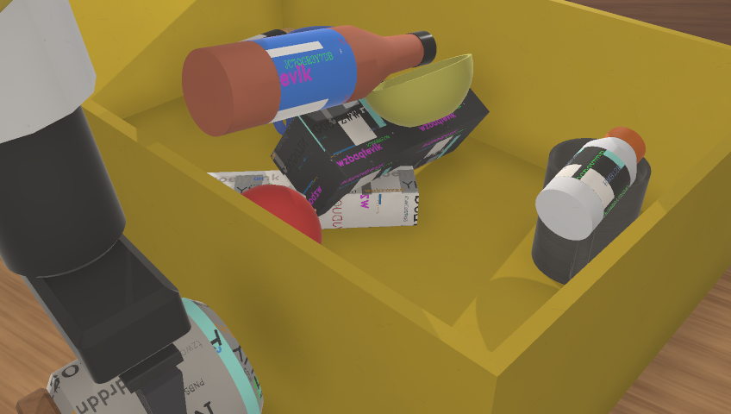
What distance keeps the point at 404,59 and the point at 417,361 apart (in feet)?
1.122

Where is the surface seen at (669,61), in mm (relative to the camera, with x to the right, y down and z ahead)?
(249, -119, 576)

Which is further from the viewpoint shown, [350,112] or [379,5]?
[379,5]

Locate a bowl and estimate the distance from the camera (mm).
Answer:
[423, 92], 553 mm

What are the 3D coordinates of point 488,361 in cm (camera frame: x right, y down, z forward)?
(4.9, 6.2, 28.2)

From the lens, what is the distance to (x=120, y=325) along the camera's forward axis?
0.829 feet

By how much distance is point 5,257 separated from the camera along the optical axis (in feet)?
0.889

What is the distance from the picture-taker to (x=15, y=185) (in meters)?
0.247

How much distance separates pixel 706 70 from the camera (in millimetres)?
558

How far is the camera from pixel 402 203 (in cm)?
61.7

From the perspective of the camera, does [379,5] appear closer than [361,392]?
No

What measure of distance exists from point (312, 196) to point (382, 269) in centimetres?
8.6

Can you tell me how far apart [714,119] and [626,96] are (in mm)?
75

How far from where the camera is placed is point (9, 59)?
220 millimetres

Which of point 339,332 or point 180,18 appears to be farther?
point 180,18

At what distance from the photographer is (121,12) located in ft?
2.425

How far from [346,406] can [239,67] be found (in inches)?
8.99

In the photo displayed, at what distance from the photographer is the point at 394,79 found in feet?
2.087
